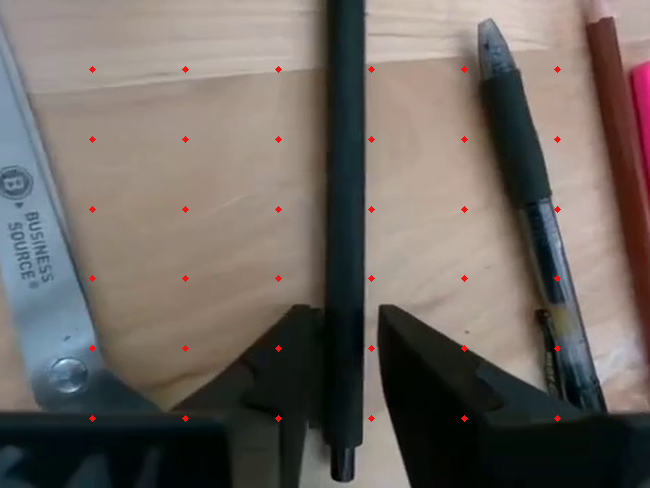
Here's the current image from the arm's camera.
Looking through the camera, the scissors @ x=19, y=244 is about 0.07 m away.
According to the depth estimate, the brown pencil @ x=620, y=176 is 0.13 m from the camera.
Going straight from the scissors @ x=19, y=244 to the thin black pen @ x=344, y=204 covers 0.06 m.
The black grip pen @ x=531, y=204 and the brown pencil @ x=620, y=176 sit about 0.04 m from each other.
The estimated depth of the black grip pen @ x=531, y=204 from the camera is 0.11 m.
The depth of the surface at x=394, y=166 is 0.10 m.
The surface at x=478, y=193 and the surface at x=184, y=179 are 0.07 m apart.
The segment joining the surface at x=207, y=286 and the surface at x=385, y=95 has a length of 0.06 m.
